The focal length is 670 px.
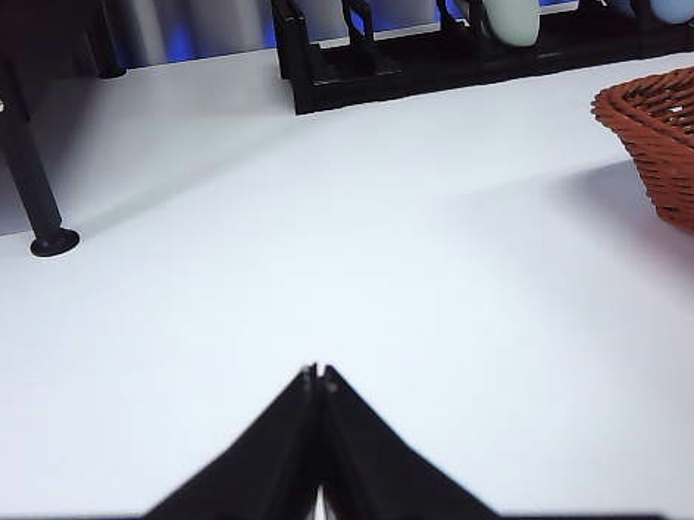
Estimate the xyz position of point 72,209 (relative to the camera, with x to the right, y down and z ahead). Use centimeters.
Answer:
(-18.7, -3.5, 44.9)

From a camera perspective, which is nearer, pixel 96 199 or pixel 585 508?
pixel 585 508

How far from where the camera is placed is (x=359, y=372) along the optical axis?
295mm

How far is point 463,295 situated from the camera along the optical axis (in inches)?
13.21

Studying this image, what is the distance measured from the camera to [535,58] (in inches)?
22.91

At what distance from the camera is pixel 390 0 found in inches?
29.95

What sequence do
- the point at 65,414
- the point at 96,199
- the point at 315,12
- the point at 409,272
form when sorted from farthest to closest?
the point at 315,12
the point at 96,199
the point at 409,272
the point at 65,414

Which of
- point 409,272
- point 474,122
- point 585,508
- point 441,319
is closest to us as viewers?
point 585,508

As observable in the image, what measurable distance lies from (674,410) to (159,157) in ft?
1.283

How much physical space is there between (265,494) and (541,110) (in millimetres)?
490

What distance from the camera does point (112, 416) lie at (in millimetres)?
284

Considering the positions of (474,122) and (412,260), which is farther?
(474,122)

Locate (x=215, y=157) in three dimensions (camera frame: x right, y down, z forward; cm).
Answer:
(-10.0, -7.8, 50.3)

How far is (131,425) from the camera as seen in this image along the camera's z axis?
279 millimetres

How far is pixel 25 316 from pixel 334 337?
16.8cm

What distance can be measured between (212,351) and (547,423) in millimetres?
151

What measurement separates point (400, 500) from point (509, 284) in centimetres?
27.0

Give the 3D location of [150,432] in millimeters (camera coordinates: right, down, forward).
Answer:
(-81, 72, 275)

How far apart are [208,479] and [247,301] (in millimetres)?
261

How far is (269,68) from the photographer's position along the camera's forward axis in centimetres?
67.2

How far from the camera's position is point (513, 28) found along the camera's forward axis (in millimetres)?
559

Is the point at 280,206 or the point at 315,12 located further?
the point at 315,12

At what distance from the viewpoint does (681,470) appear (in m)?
0.242
